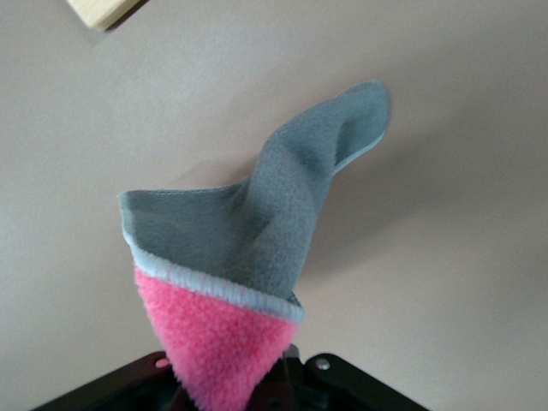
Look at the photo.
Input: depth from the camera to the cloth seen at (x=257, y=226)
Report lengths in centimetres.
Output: 16.1 cm.
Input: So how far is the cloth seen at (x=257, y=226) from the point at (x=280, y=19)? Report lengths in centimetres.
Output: About 16.1 cm.
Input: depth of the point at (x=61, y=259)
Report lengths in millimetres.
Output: About 302 mm.
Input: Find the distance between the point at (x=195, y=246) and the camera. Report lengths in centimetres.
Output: Approximately 15.6 cm.
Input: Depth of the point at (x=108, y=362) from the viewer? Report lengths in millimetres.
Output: Approximately 340 mm.
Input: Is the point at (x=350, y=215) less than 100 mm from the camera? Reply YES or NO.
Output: NO
